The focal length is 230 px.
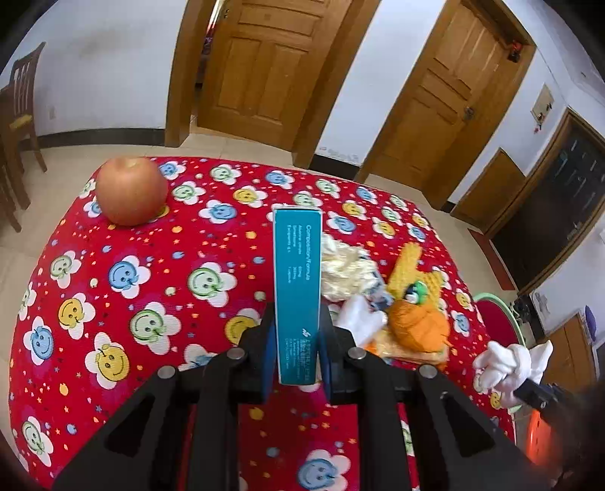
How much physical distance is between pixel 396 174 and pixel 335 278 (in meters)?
1.985

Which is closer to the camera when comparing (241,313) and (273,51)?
(241,313)

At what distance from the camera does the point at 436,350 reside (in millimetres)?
148

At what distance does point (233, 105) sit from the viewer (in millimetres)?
1353

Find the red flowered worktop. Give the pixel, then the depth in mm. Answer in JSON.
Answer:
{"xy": [151, 287], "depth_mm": 154}

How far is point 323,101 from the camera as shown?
1.141 meters

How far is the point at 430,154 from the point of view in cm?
169.1

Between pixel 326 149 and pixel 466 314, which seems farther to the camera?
pixel 326 149

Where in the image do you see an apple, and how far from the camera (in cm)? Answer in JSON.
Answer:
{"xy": [131, 191], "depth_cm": 15.8}

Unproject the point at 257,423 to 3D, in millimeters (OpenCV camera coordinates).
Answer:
(-28, 113, 119)

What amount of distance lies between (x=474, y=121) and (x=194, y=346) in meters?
2.268

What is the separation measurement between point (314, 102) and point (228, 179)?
1278 mm

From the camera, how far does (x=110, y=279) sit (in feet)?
0.466

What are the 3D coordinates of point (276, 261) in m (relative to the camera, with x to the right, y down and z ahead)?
(-0.009, 0.005, 0.091)

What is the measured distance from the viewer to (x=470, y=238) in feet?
5.941

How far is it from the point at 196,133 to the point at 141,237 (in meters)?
1.616

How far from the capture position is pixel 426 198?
1947 mm

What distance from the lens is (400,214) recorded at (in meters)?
0.354

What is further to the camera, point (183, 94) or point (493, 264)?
point (493, 264)

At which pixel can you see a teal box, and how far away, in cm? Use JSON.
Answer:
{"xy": [298, 295], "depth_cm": 9.4}
